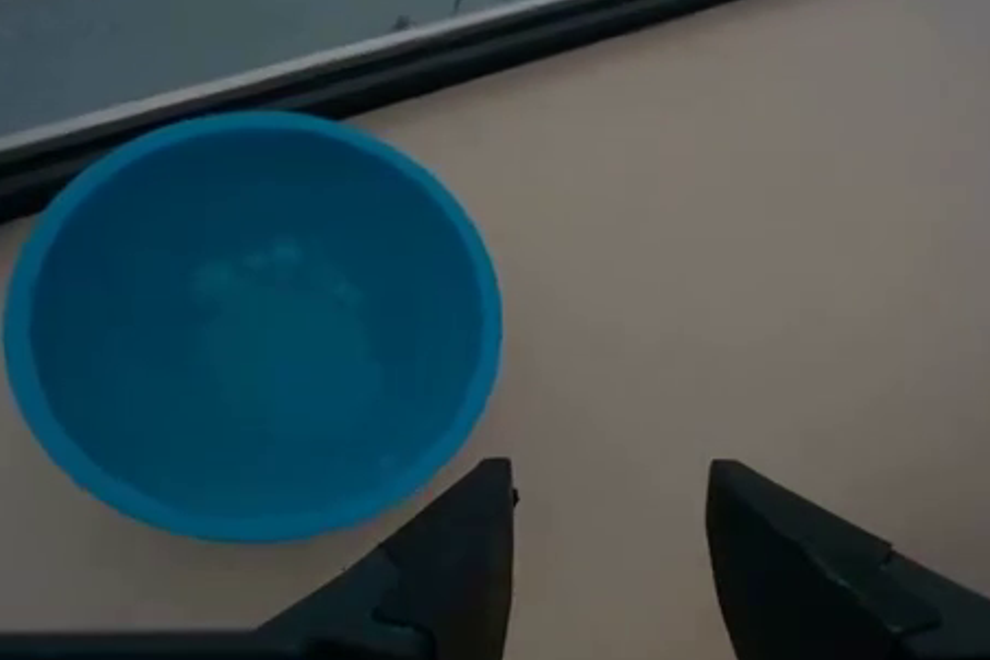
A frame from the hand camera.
(1) I'd like the distance from the camera to the blue bowl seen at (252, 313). Measure in cm. A rough figure will do.
Solution: approximately 30cm
(2) Left or right of the claw is the blue bowl?
Solution: left
